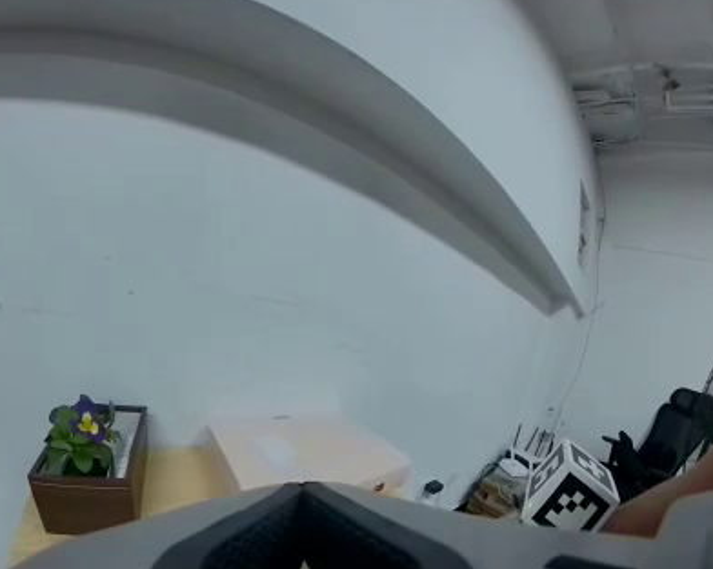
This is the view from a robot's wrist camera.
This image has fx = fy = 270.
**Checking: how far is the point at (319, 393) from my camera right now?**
59 centimeters.

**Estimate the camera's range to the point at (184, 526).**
5 centimeters.

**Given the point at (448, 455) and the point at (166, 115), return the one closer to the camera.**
The point at (166, 115).

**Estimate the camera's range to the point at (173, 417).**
38 centimeters.

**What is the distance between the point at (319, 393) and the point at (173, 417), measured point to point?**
32 centimeters.

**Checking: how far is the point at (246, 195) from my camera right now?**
47 centimeters.

